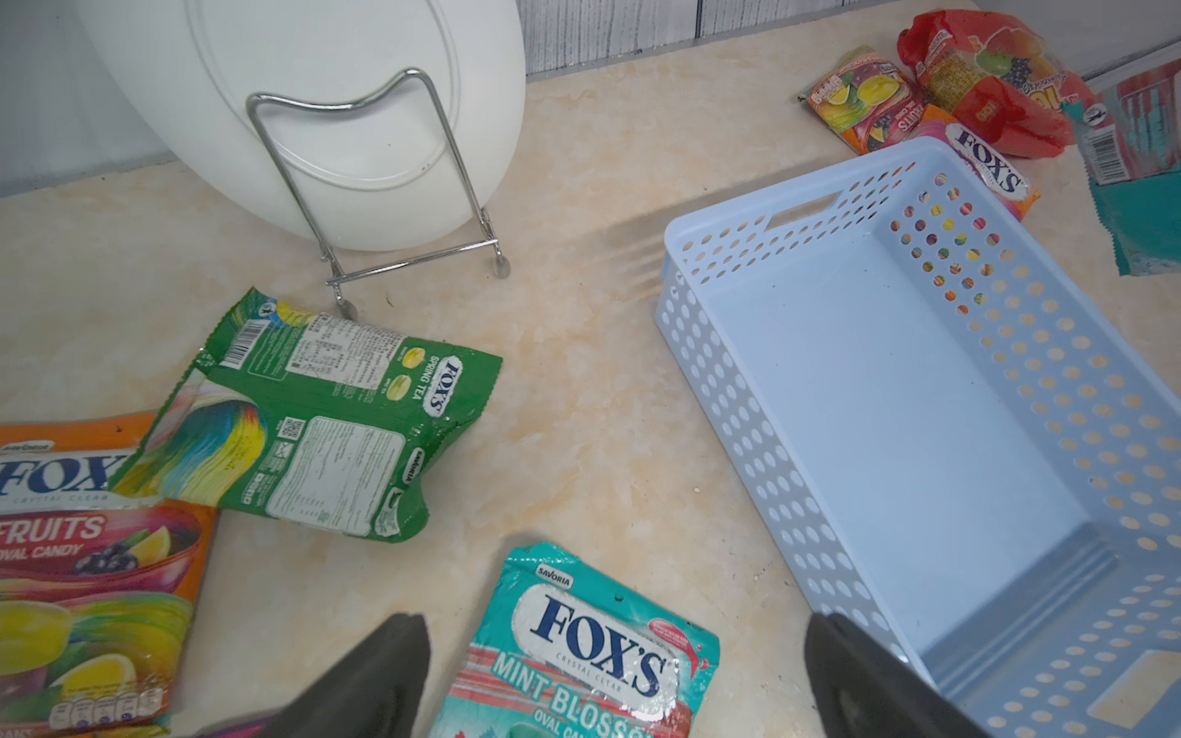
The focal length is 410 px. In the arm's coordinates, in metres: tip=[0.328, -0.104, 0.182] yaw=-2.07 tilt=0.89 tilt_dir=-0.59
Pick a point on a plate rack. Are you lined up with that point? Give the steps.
Plate rack: pixel (463, 162)
Going straight down, the gripper lands at: (574, 602)
Error right in the image ≈ -0.076 m
Error up in the image ≈ 0.225 m
Image right, in the arm's axes = (cos(yaw), sin(yaw)) = (cos(-2.07), sin(-2.07)) = (-0.479, -0.878)
Image up, in the arm's axes = (-sin(yaw), cos(yaw)) = (0.878, -0.479)
Move = error right × image right + error up × image up = -0.076 × (-0.479, -0.878) + 0.225 × (0.878, -0.479) = (0.234, -0.041) m
Target = tip + move = (0.328, -0.104) + (0.234, -0.041) = (0.562, -0.145) m
Distance to move = √(0.234² + (-0.041)²) = 0.238 m
Lined up (within 0.02 m)? 0.238 ≥ 0.02, so no
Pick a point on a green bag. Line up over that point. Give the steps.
Green bag: pixel (320, 428)
Going straight down, the gripper lands at: (574, 602)
Error right in the image ≈ -0.156 m
Error up in the image ≈ 0.089 m
Image right, in the arm's axes = (cos(yaw), sin(yaw)) = (cos(-2.07), sin(-2.07)) = (-0.479, -0.878)
Image up, in the arm's axes = (-sin(yaw), cos(yaw)) = (0.878, -0.479)
Move = error right × image right + error up × image up = -0.156 × (-0.479, -0.878) + 0.089 × (0.878, -0.479) = (0.153, 0.094) m
Target = tip + move = (0.328, -0.104) + (0.153, 0.094) = (0.481, -0.010) m
Distance to move = √(0.153² + 0.094²) = 0.180 m
Already lined up (within 0.02 m)? 0.180 ≥ 0.02, so no
